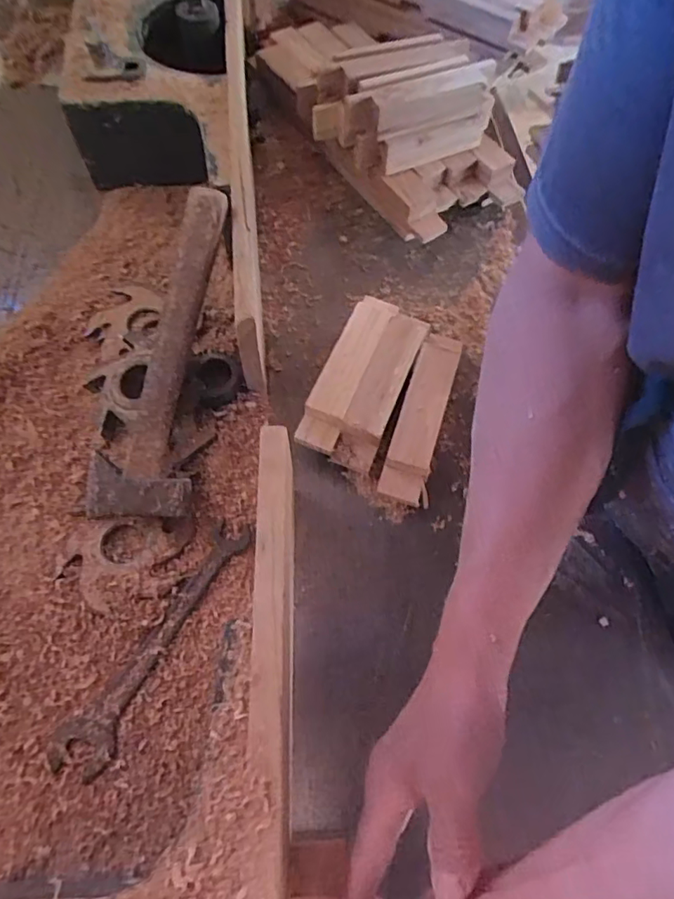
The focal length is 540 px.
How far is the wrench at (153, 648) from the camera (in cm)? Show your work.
Opposite edges: (250, 529), (52, 773)
True size across the view: about 25.1 cm
Apparent size = sqrt((250 - 52)^2 + (773 - 529)^2) = 314 px
Depth = focal length * true size / apparent size = 540 * 25.1 / 314 = 43.2 cm
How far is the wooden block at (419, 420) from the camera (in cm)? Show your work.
Opposite edges: (439, 335), (400, 504)
True size across the view: about 16.4 cm
Apparent size = sqrt((439 - 400)^2 + (504 - 335)^2) = 173 px
Depth = focal length * true size / apparent size = 540 * 16.4 / 173 = 51.2 cm
